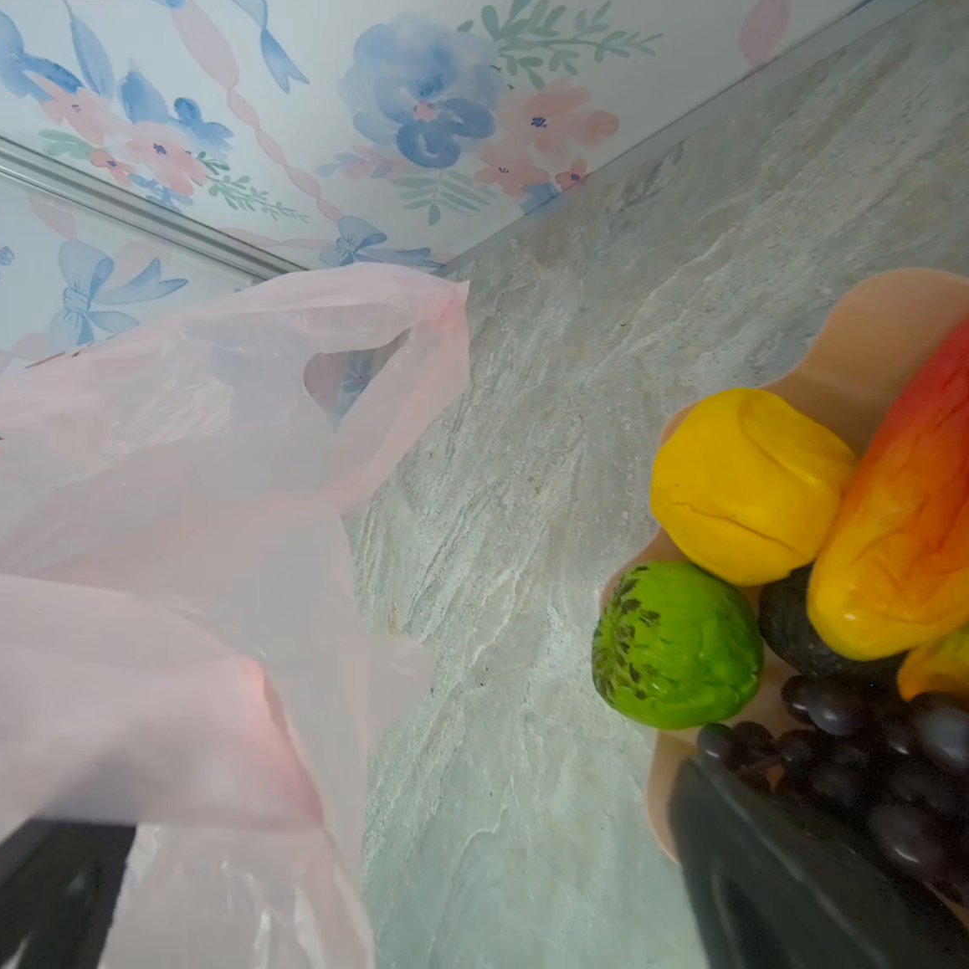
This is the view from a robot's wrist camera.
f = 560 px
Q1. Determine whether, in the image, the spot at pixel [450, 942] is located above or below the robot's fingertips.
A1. below

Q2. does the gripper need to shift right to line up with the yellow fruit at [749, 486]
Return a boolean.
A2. true

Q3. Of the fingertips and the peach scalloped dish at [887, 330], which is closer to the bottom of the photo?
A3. the fingertips

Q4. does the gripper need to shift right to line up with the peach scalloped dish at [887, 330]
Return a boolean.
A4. true

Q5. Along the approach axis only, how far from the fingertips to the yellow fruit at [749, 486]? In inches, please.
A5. around 5 inches

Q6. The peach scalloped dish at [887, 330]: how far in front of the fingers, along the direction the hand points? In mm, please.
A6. around 163 millimetres

